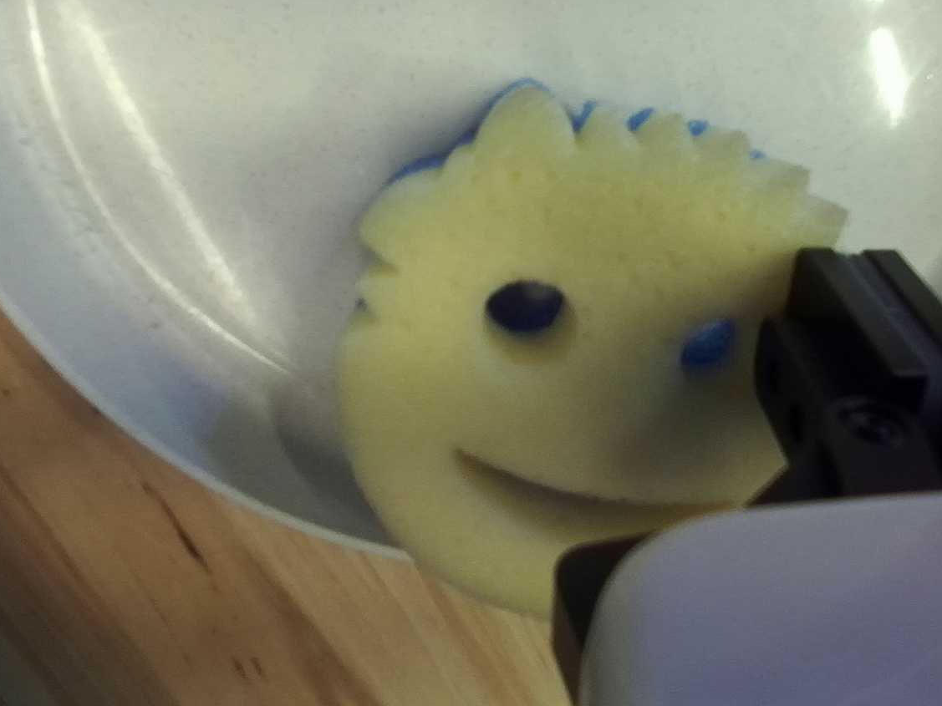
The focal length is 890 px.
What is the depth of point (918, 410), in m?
0.118
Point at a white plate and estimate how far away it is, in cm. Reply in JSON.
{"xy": [185, 33], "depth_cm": 17.1}
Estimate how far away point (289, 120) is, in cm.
18.0
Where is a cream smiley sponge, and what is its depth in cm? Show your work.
Location: (575, 281)
Opposite edges: (504, 605), (628, 118)
Size in the image = sqrt((628 - 504)^2 + (605 - 118)^2) = 503 px
Actual size: about 9.6 cm
Distance = focal length * actual size / size in the image = 890 * 9.6 / 503 = 17.0 cm
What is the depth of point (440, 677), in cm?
24.0
